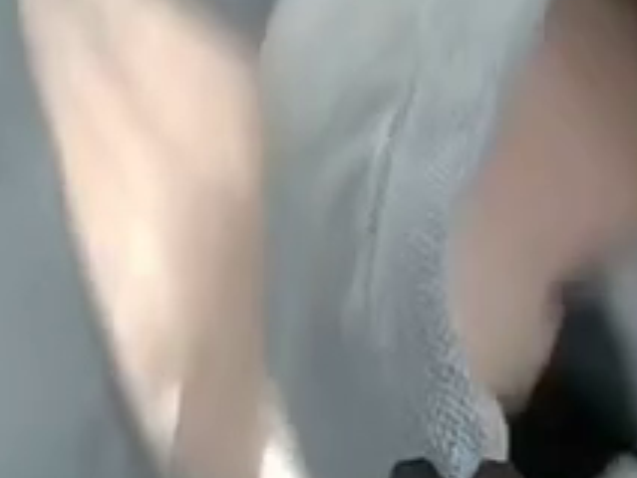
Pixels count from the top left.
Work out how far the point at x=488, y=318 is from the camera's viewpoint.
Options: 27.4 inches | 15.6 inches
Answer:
15.6 inches
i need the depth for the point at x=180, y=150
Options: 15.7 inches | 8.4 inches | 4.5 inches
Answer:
15.7 inches
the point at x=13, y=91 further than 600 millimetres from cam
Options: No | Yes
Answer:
No
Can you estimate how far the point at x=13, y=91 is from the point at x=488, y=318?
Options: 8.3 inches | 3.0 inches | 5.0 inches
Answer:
8.3 inches
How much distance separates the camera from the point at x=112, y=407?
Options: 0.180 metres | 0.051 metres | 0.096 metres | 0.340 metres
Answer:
0.340 metres
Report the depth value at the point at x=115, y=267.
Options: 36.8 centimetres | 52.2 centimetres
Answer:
36.8 centimetres
